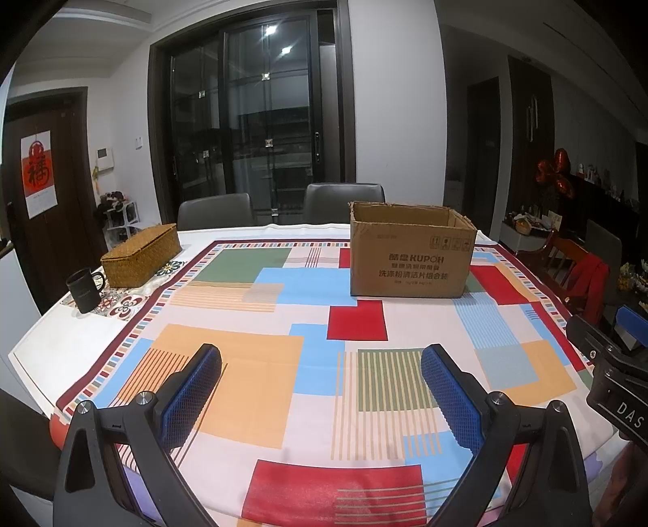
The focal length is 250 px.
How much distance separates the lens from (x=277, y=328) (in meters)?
0.409

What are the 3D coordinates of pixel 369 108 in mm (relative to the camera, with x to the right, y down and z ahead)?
(292, -1020, 1251)

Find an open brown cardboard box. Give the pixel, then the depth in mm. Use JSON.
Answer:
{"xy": [411, 255], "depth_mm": 418}

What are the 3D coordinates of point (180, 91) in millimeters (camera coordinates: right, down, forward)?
(-1122, -1476, 1342)

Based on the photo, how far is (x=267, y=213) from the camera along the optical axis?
1.807m

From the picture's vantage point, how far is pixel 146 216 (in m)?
1.753

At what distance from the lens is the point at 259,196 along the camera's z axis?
1.742 meters

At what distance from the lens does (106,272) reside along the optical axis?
1.719 ft

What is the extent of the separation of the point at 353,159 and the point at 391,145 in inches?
10.31

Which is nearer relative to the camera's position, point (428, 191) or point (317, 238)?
point (317, 238)

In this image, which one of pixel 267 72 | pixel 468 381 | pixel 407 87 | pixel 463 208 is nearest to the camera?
pixel 468 381

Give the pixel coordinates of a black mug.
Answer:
[82,290]

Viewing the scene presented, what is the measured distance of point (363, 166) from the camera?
144.7cm

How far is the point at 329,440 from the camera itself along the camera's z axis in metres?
0.234

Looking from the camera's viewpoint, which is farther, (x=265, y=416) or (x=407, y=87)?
(x=407, y=87)

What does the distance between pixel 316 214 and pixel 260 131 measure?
0.900 meters

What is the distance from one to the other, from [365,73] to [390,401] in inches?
64.65

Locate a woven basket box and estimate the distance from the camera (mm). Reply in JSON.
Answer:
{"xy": [141, 253], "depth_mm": 548}

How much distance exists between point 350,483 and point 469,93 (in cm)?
407.5

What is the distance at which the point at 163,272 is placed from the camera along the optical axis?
617 mm

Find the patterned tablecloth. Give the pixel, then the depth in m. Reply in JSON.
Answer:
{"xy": [242, 345], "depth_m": 0.373}
